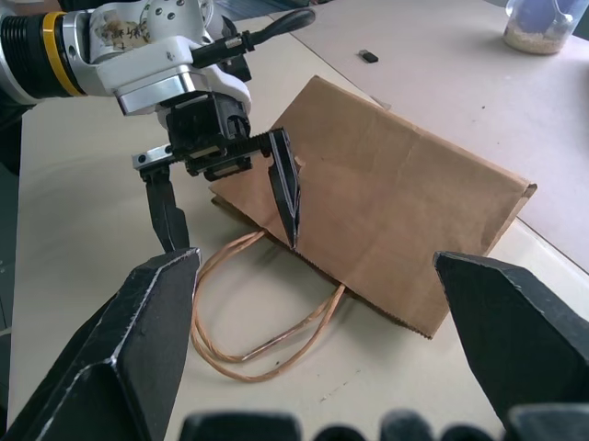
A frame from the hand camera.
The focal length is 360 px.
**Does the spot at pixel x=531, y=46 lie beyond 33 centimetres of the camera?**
yes

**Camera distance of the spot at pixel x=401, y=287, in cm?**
Approximately 23.6 centimetres.

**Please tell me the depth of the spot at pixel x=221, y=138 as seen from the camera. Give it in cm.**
That's 21.4 centimetres.

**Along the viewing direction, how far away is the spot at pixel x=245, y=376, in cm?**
The spot at pixel x=245, y=376 sits about 21.3 centimetres away.

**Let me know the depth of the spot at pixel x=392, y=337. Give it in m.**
About 0.226 metres.

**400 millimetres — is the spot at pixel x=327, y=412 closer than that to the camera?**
yes

